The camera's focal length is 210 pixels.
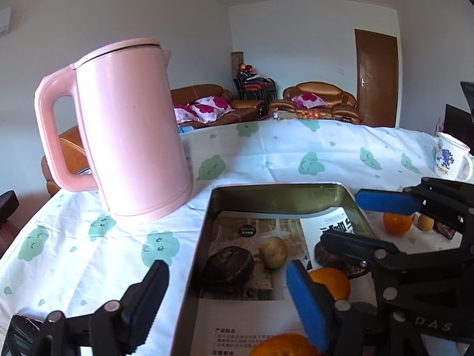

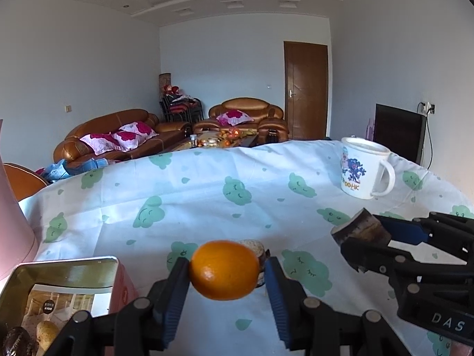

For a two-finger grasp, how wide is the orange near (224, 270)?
Approximately 4cm
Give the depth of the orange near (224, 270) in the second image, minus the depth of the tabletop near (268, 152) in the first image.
-26cm
